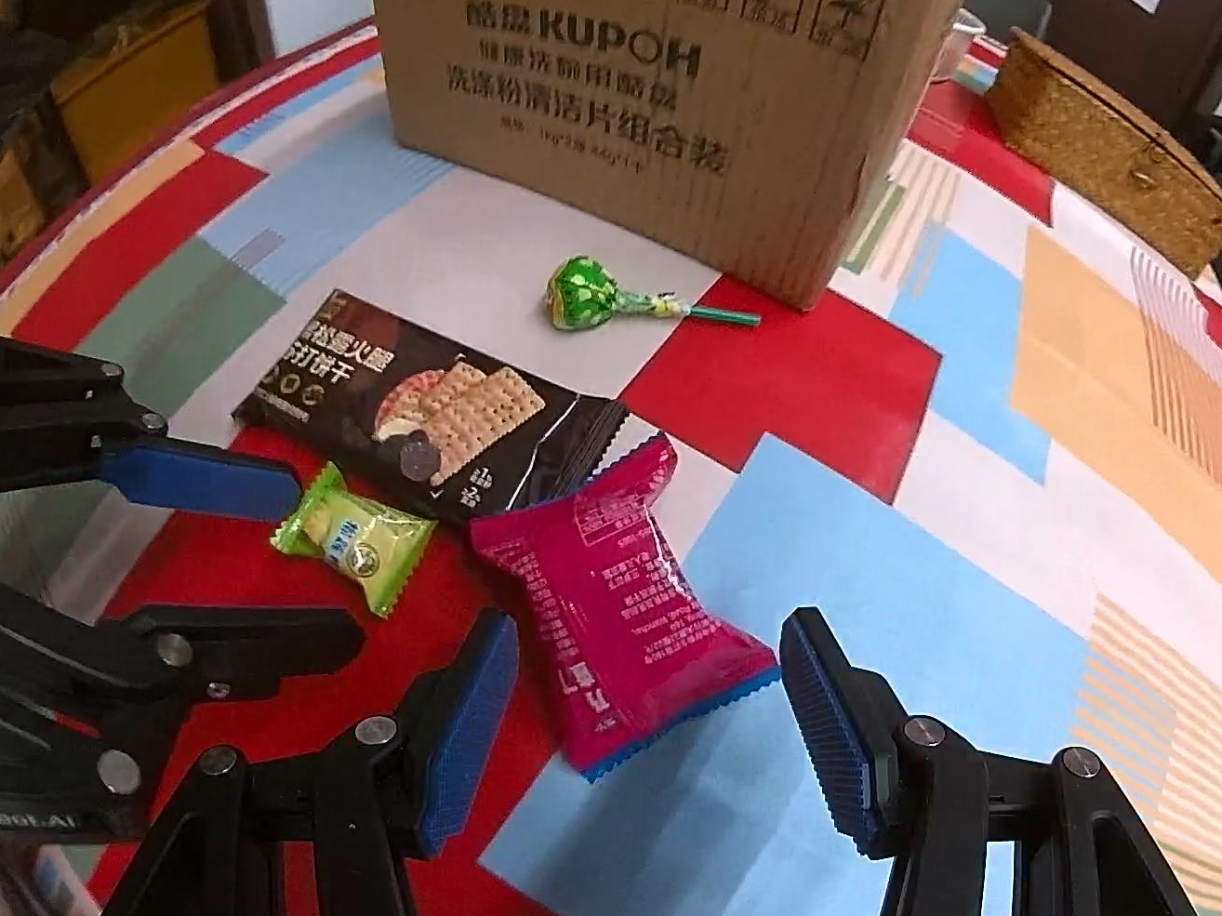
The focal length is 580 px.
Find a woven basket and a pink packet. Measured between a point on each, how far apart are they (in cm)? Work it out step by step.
Woven basket: at (1082, 132), depth ≈ 30.8 cm
Pink packet: at (643, 661), depth ≈ 12.3 cm
Offset in the image plane ≈ 47.7 cm
Depth offset = 30.8 - 12.3 = 18.5 cm
Straight-line distance = √(offset in the image plane² + depth offset²) = √(47.7² + 18.5²) = 51.2 cm
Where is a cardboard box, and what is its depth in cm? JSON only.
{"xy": [699, 61], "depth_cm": 14.7}
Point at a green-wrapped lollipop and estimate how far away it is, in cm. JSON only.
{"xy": [586, 296], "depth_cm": 18.3}
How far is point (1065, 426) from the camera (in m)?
0.21
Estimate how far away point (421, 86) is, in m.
0.21
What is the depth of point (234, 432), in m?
0.17
